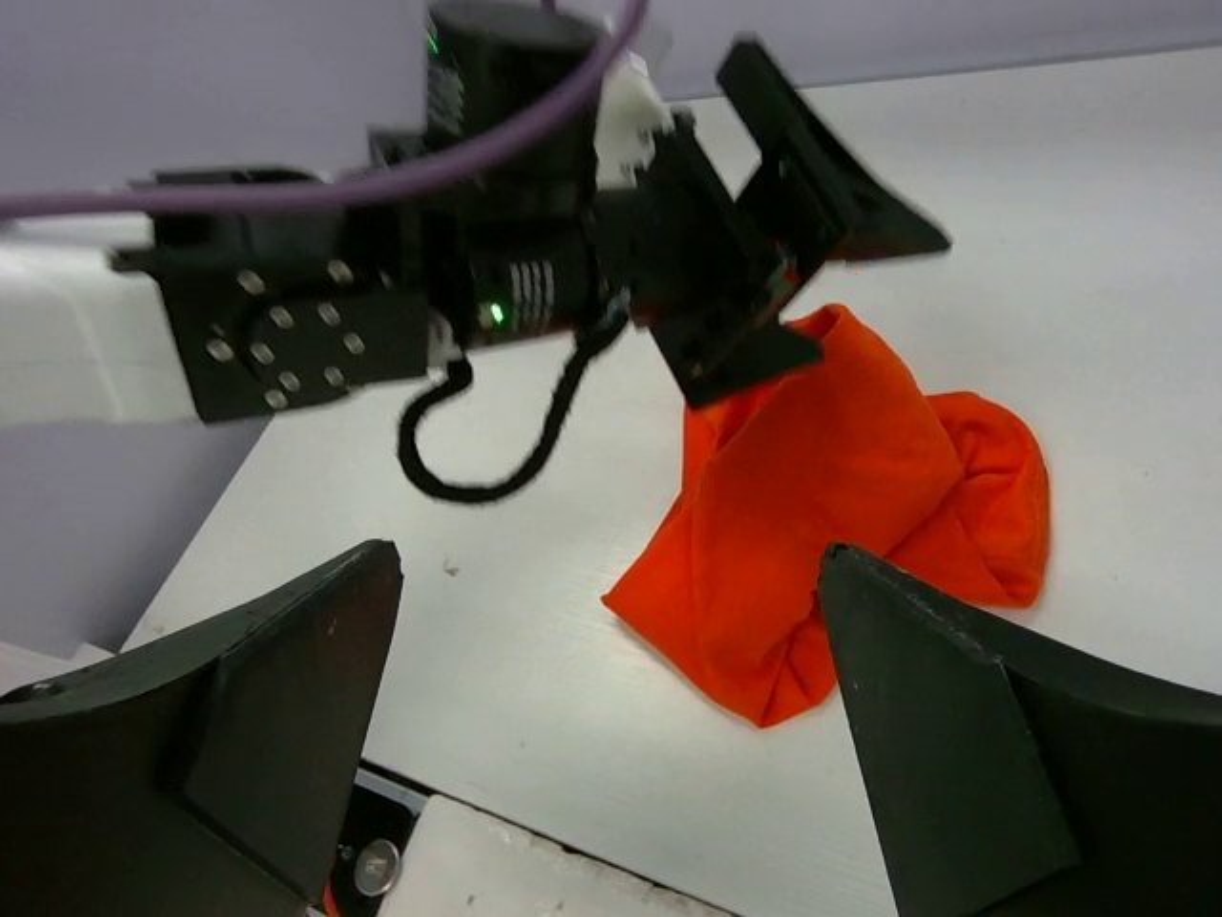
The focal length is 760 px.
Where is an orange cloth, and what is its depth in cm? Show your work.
Location: (821, 457)
Opposite edges: (731, 709), (930, 398)
Apparent size = sqrt((930 - 731)^2 + (709 - 398)^2) = 369 px
True size: about 21.6 cm
Distance = focal length * true size / apparent size = 760 * 21.6 / 369 = 44.5 cm
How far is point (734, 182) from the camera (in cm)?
69.2
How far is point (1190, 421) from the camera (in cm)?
43.0
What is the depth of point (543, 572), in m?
0.526
